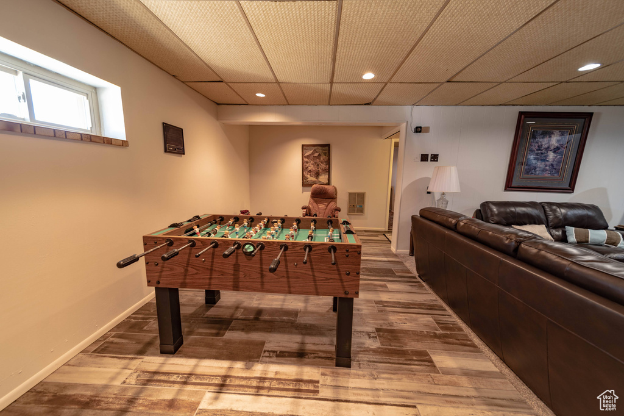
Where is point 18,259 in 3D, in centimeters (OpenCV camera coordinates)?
(-167, 29, 117)

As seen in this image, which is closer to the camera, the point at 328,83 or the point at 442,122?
the point at 328,83

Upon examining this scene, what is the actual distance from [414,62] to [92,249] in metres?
3.13

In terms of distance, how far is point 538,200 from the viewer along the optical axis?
3.30 meters

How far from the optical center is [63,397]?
117cm

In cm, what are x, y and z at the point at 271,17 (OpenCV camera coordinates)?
(-27, -128, 138)

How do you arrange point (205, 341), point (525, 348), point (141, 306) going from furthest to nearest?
point (141, 306)
point (205, 341)
point (525, 348)

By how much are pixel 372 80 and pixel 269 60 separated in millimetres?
1168

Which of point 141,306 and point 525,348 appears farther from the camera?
point 141,306

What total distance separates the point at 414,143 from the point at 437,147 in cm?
37

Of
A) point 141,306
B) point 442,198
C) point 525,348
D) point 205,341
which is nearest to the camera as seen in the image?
point 525,348

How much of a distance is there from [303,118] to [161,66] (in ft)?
5.91

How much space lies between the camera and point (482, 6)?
1.28m

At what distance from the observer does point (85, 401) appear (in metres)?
1.15

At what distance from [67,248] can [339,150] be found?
423cm

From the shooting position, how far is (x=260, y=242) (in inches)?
52.4

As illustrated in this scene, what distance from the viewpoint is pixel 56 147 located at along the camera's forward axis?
131cm

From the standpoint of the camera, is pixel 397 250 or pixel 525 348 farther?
pixel 397 250

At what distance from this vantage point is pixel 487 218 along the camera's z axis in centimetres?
290

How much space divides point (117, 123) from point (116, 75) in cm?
37

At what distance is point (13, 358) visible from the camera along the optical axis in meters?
1.16

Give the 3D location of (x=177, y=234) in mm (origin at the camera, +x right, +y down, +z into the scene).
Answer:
(-1035, 204, 1580)

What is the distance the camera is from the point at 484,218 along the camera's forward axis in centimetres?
296
